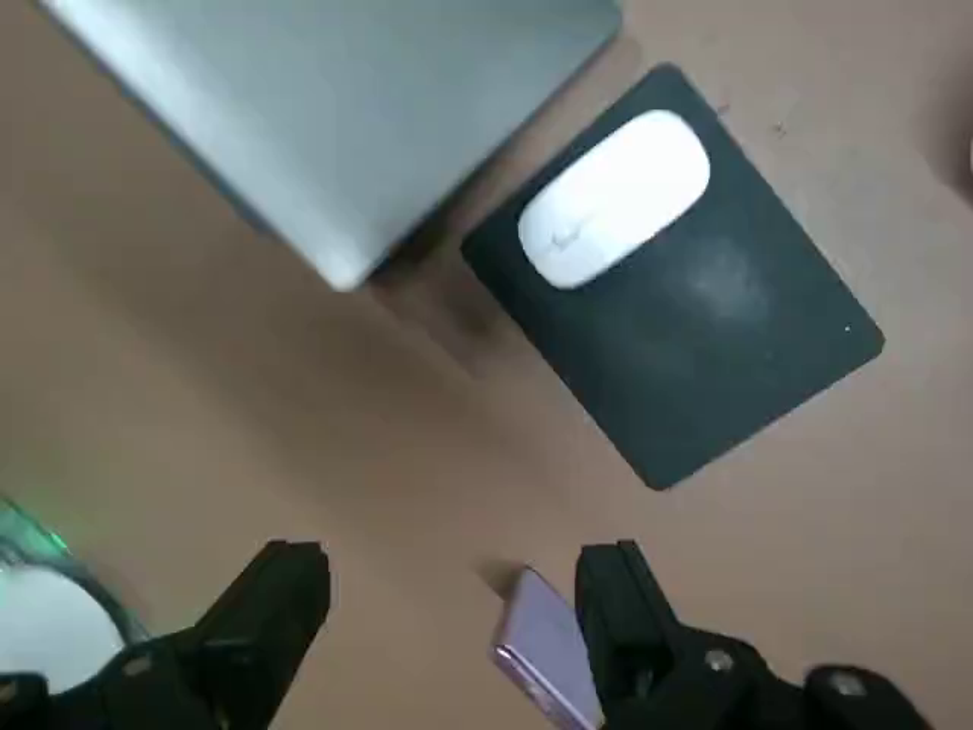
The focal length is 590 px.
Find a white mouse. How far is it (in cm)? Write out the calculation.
Position in the image: (618, 198)
Edges: (531, 261), (696, 136)
Apparent size = √((696 - 531)² + (261 - 136)²) = 207 px
Actual size ≈ 11.1 cm
Depth = focal length × actual size / apparent size = 590 × 11.1 / 207 = 31.6 cm
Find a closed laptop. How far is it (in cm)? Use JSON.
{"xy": [335, 107], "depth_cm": 29.8}
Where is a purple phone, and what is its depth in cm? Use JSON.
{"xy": [546, 668], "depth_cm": 34.2}
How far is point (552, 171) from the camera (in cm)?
35.1
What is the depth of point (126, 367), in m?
0.45
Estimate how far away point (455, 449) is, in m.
0.41
